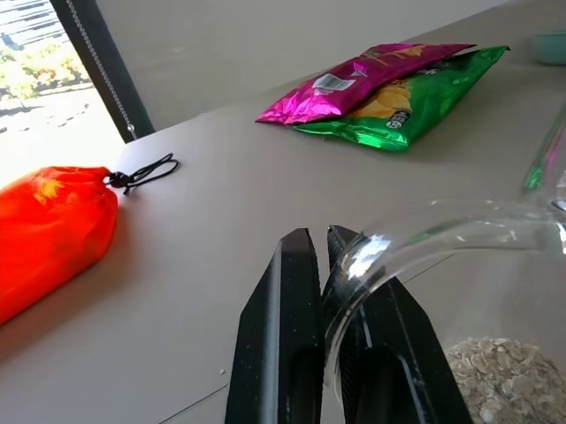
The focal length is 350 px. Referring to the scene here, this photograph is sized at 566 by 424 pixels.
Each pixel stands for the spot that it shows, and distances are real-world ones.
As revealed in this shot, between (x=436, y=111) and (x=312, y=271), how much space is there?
28.3 centimetres

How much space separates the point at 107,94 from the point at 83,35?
0.097 m

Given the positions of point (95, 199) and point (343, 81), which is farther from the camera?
point (343, 81)

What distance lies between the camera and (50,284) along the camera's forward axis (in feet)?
0.772

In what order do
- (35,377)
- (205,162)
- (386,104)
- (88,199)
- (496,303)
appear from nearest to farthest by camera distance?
(496,303) < (35,377) < (88,199) < (386,104) < (205,162)

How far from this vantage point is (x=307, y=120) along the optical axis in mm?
343

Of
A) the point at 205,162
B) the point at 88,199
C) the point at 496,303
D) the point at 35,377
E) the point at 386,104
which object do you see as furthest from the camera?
the point at 205,162

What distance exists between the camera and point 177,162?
1.238 ft

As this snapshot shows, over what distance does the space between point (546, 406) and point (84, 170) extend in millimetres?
333

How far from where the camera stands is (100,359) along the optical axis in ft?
0.622

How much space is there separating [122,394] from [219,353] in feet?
0.165

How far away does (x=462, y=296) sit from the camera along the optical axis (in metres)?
0.162

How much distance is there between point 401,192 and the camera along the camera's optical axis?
249 mm

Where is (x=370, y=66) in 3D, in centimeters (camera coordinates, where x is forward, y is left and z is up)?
(34.6, -8.7, 14.5)

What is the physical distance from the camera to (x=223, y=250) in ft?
0.792

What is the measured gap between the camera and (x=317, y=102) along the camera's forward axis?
34.0 cm

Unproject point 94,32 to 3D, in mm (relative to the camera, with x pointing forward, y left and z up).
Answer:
(565, 309, 295)

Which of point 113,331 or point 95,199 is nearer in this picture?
point 113,331

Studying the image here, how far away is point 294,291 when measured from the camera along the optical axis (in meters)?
0.065

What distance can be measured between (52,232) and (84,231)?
19 millimetres

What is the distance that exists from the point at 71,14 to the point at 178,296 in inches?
22.19

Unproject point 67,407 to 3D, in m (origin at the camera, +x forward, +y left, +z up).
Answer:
(0.170, 0.106, -0.097)

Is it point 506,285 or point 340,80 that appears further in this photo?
point 340,80
